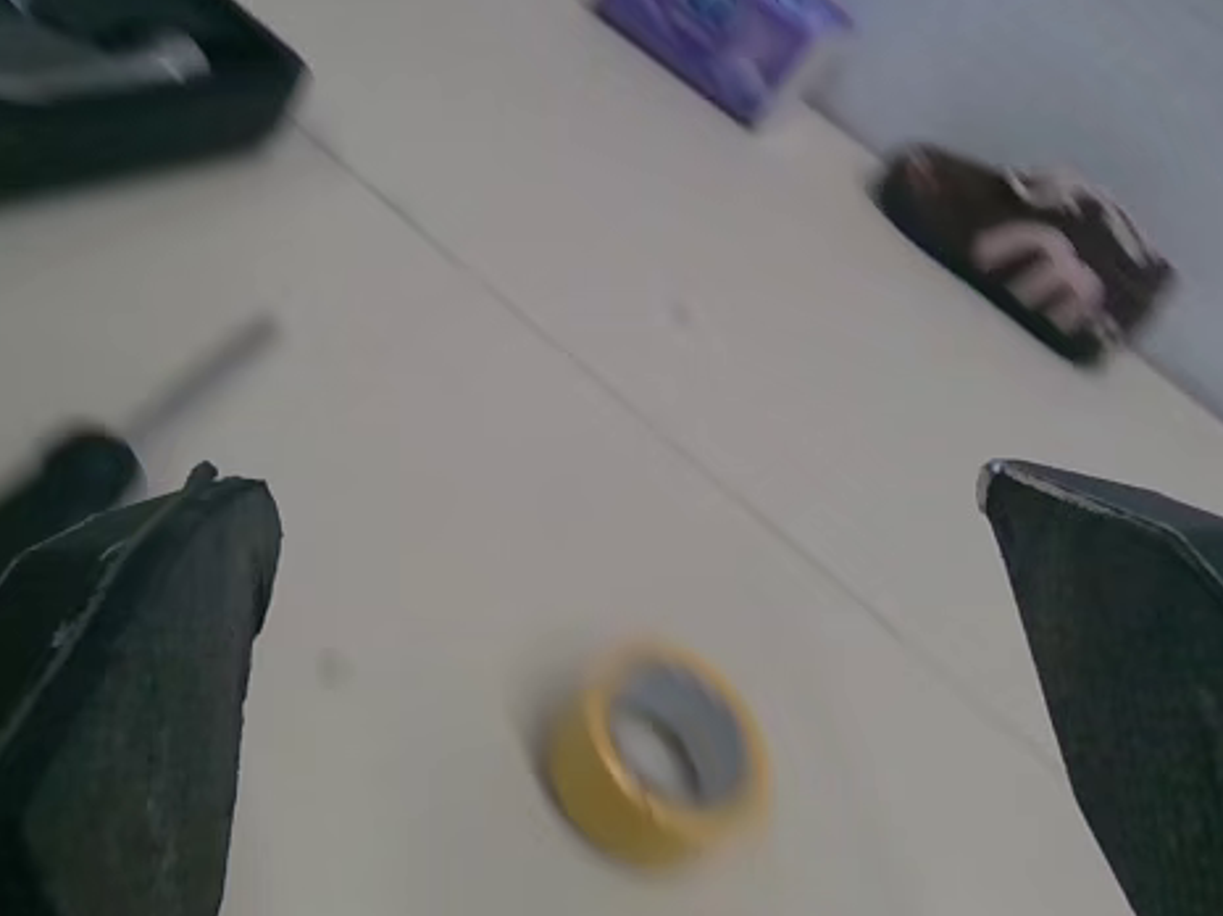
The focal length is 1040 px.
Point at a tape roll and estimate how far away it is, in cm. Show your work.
Position in the image: (658, 751)
Endpoints: (587, 690), (730, 834)
Size in the image = √((730 − 587)² + (834 − 690)²) = 203 px
True size ≈ 3.9 cm
Distance from the camera = focal length × true size ÷ size in the image = 1040 × 3.9 ÷ 203 = 20.0 cm
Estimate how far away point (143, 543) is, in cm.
7.5
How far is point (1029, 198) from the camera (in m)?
0.55
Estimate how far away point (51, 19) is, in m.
0.29
